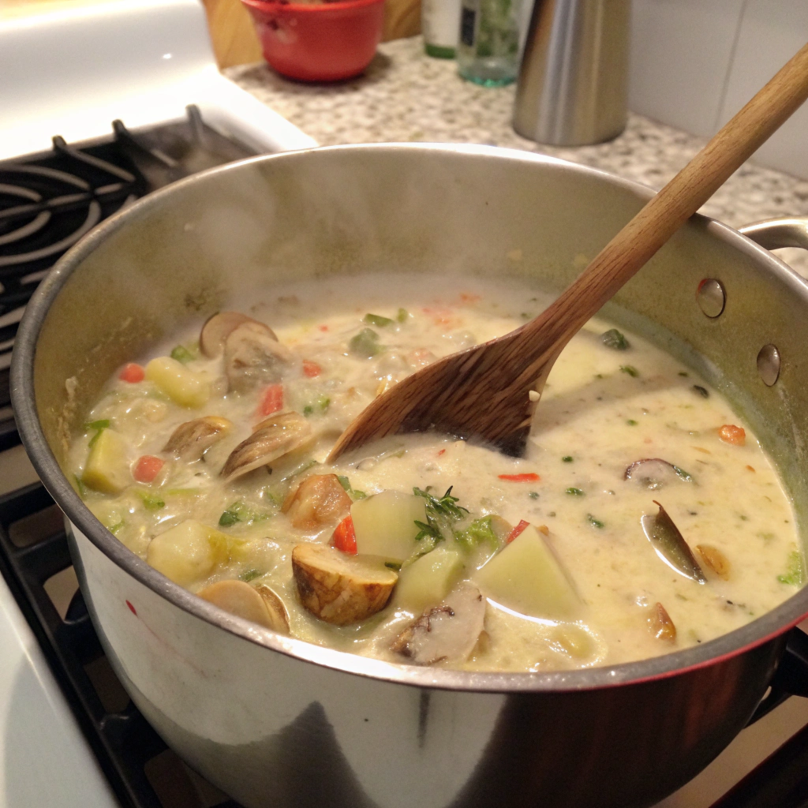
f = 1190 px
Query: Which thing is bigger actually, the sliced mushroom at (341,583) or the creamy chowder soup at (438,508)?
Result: the creamy chowder soup
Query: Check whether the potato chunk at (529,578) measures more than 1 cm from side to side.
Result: yes
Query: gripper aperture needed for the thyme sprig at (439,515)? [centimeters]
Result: 1.8 cm
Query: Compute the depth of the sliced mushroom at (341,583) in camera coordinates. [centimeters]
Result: 36.5 cm
